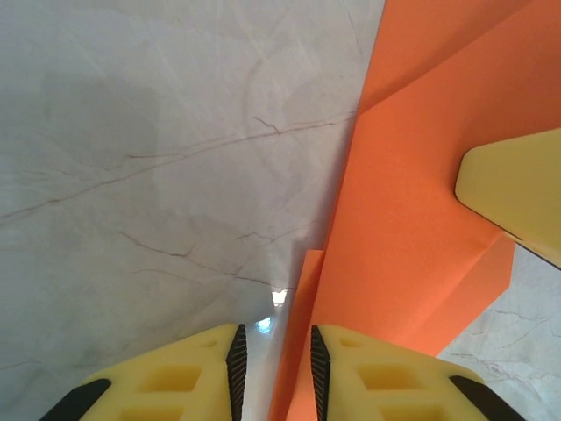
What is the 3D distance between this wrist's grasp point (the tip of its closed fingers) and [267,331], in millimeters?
9

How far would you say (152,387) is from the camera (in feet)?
0.220

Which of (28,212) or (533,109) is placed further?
(533,109)

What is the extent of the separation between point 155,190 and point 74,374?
4.6cm

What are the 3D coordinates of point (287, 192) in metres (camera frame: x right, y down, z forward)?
(0.003, -0.005, 0.095)

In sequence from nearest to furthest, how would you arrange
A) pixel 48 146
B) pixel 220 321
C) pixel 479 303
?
pixel 48 146, pixel 220 321, pixel 479 303

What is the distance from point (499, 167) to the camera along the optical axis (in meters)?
0.086

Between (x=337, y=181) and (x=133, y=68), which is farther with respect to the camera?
(x=337, y=181)

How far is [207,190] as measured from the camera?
85 mm

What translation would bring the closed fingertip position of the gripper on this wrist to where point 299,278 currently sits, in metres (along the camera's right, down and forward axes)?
(0.006, -0.015, 0.010)

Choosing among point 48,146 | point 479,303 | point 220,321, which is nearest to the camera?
point 48,146

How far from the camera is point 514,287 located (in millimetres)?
164

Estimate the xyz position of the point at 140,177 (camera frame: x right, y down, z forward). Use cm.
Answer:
(-3.0, -0.8, 7.7)

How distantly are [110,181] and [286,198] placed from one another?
4.4cm

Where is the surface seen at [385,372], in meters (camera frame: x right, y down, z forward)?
(0.023, 0.033, 0.070)

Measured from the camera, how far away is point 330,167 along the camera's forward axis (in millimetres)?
100

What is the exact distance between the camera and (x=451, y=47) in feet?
0.350

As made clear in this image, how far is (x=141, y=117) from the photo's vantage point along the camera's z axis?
75 mm

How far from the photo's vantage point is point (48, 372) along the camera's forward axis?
76 mm

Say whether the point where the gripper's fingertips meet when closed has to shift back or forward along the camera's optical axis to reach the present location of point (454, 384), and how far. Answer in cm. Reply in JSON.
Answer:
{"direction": "back", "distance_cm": 3.3}

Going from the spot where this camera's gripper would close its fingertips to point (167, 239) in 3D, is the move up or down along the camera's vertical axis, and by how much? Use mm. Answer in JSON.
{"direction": "up", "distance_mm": 29}

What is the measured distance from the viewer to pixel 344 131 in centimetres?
10.0

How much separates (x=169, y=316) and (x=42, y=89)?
0.187ft

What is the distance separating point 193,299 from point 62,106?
53mm

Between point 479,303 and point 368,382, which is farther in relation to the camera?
point 479,303

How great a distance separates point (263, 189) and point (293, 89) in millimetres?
28
